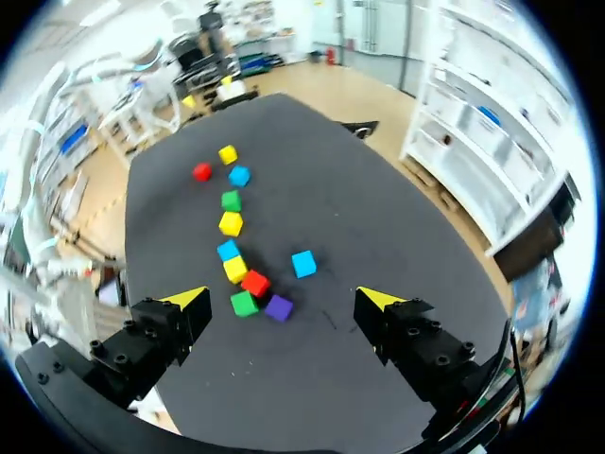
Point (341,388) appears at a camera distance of 21.1 cm.
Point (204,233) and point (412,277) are 40.2 cm apart.
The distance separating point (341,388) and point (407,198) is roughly 39.5 cm.
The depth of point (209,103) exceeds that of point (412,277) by 217.6 cm.
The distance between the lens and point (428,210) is 36.8 cm.
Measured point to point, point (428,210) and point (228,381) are 50.9 cm apart.
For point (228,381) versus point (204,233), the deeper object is point (204,233).
